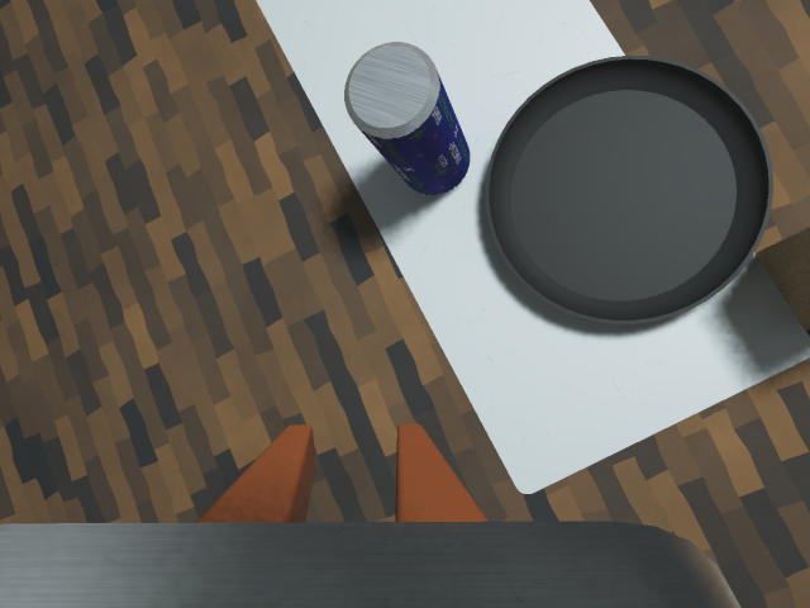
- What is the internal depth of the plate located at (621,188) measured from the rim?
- Roughly 1.7 cm.
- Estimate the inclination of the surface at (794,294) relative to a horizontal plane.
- Roughly 90°.
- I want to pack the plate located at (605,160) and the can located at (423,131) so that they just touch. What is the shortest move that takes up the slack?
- Roughly 1.7 cm.
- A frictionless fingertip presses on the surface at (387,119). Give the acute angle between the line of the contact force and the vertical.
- Roughly 0°.
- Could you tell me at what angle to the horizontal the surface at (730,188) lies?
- Roughly 2°.
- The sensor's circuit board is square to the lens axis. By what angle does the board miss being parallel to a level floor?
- Roughly 14°.
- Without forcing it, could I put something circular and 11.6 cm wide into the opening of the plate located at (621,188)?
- Yes.
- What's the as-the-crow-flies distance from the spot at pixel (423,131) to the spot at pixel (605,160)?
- Roughly 15.6 cm.
